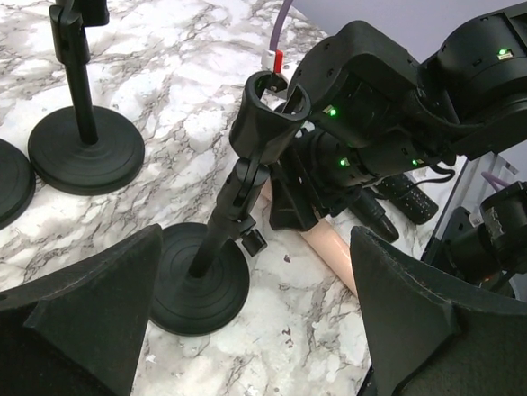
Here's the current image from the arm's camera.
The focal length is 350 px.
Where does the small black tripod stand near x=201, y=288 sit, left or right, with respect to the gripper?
Going by the photo, left.
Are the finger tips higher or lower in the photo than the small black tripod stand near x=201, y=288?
The finger tips are higher in the photo.
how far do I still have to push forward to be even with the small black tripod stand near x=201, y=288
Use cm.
6.2 cm ahead.
